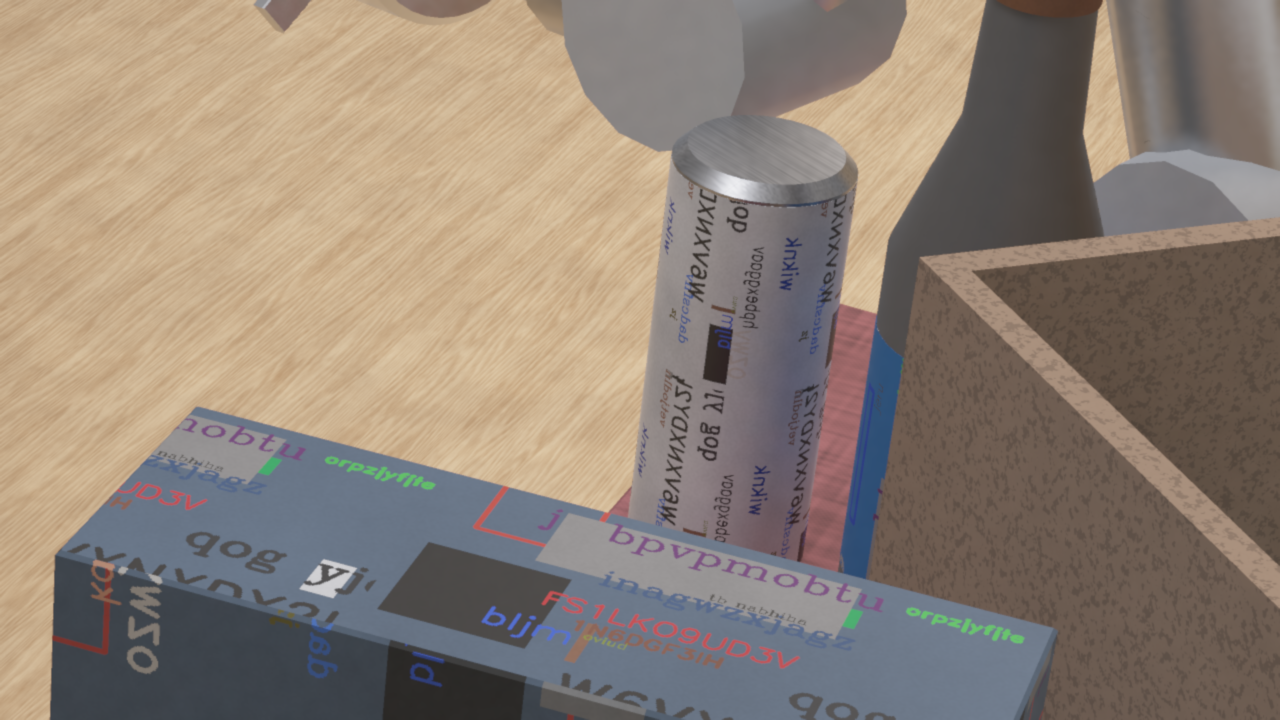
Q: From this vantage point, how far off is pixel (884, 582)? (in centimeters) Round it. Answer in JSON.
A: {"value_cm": 80}
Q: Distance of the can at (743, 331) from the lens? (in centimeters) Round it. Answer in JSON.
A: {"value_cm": 101}
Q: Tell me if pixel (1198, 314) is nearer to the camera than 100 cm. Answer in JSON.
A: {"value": true}
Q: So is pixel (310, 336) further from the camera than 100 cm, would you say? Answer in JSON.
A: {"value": true}
